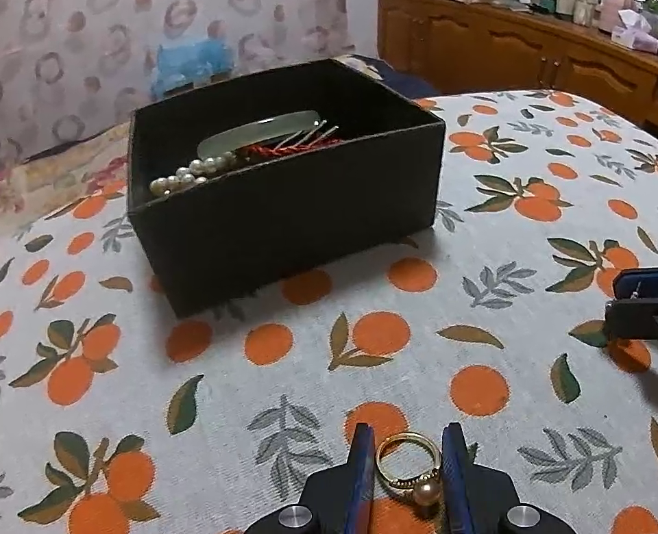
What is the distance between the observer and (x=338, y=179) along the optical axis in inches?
6.34

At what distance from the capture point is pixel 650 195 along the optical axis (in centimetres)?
22.5

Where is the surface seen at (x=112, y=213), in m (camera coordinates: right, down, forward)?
(-0.139, -0.038, 0.243)

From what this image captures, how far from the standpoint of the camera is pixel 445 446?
0.341 feet

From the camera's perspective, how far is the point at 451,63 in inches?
64.77

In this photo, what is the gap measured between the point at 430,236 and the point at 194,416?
0.132m

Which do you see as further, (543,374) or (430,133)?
(430,133)

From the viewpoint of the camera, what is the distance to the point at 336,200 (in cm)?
16.8

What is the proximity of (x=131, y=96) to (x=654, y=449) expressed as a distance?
83.55 inches

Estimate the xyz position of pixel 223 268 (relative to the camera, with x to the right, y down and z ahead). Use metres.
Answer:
(-0.042, 0.000, 0.166)

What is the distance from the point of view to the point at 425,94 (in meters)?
1.135

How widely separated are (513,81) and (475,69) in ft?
0.720

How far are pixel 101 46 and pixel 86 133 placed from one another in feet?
1.337

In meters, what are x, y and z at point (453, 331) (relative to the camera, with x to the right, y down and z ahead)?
(0.047, 0.025, 0.155)

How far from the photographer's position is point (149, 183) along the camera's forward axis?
204 millimetres

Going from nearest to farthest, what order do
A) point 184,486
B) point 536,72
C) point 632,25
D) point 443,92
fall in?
point 184,486 → point 632,25 → point 536,72 → point 443,92

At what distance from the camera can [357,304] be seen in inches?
6.69

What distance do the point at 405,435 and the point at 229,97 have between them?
212 millimetres

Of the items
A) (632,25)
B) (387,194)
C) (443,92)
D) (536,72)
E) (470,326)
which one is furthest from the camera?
(443,92)

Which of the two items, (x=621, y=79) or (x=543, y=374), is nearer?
(x=543, y=374)

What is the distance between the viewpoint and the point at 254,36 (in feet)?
5.880

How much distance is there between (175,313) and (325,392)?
7.3cm

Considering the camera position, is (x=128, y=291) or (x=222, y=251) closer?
(x=222, y=251)
